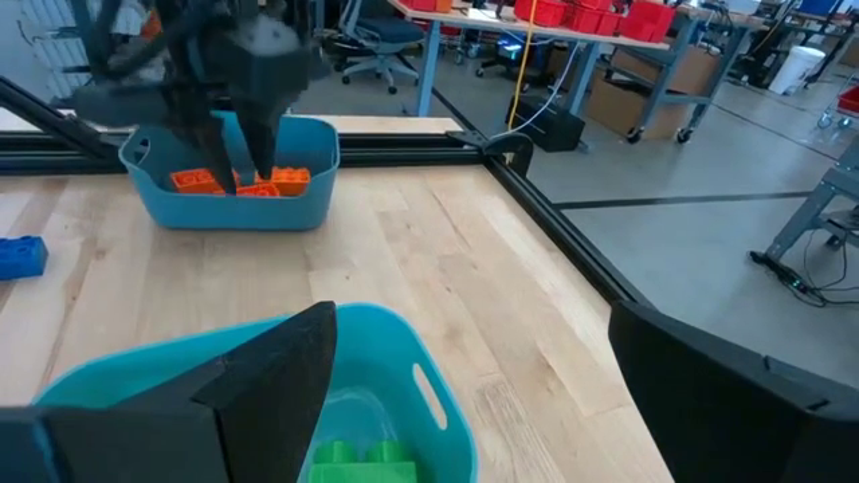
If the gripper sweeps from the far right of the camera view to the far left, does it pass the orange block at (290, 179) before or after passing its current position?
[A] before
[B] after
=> [B]
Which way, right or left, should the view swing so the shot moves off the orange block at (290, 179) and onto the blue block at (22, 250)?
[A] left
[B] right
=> [A]
